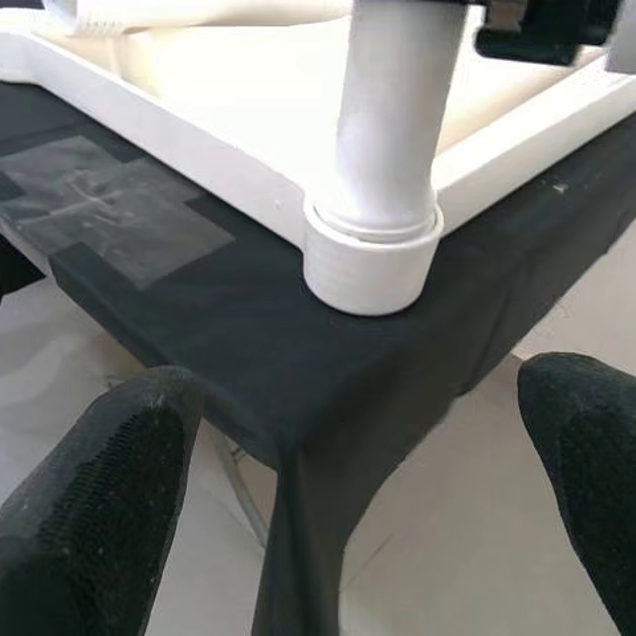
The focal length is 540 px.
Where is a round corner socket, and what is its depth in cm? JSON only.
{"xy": [361, 277], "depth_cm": 22.6}
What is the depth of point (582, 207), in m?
0.341
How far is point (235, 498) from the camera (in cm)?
85.4
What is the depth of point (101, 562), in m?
0.063
